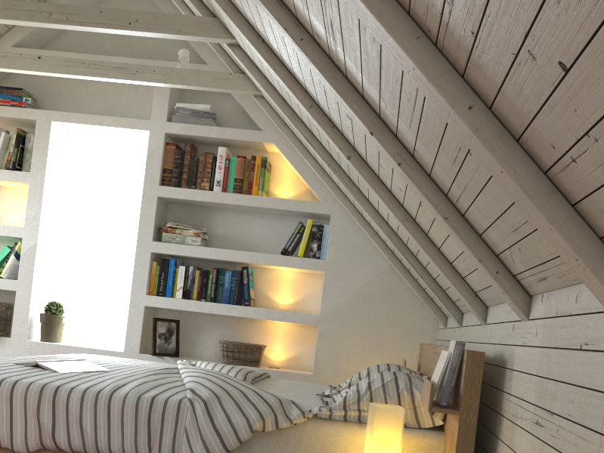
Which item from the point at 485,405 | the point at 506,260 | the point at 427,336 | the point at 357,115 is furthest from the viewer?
the point at 427,336

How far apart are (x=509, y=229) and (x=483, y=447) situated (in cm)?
83

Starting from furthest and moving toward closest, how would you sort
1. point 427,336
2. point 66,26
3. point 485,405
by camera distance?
point 427,336, point 66,26, point 485,405

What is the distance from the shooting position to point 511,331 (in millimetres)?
1681

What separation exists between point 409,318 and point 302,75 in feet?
6.57

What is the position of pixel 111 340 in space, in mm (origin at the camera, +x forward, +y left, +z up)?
(4157, 1190, -716)

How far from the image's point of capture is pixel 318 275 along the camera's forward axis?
13.4 feet

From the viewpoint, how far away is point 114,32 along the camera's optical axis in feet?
9.94

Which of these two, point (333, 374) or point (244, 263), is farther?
point (244, 263)

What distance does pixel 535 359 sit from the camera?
1.39 m

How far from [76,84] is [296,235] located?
5.70 ft

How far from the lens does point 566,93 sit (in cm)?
76

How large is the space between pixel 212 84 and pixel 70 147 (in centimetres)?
132

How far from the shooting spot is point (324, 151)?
2.87m

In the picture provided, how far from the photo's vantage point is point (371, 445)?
1770mm

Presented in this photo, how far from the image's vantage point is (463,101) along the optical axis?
3.25ft

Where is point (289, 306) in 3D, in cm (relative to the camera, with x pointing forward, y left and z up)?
(407, 7, -49)

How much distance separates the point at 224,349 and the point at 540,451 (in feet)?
9.14

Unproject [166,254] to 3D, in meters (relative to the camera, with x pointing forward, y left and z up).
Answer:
(4.06, 0.81, -0.18)

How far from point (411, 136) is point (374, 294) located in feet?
7.92

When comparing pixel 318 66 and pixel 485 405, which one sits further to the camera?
pixel 485 405

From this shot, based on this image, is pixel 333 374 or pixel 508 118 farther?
pixel 333 374

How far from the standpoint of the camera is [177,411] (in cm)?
198
